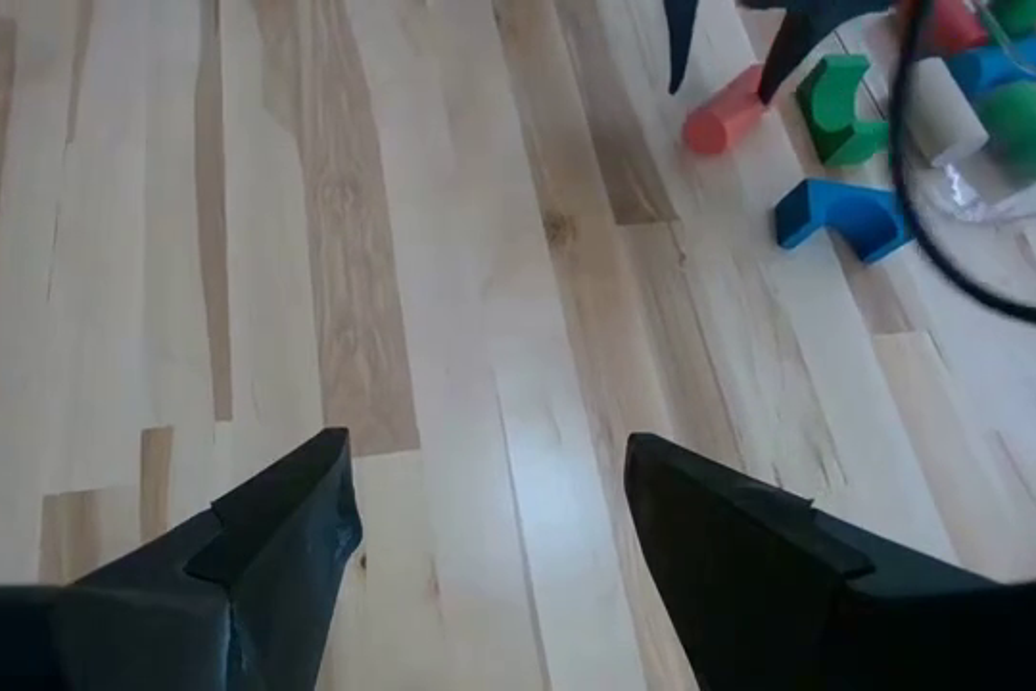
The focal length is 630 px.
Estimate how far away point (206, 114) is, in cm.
36.5
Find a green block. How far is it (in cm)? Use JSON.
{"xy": [847, 137], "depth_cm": 37.4}
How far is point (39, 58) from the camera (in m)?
0.369
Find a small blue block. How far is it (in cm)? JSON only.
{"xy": [856, 210], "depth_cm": 35.6}
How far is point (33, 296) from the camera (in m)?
0.317
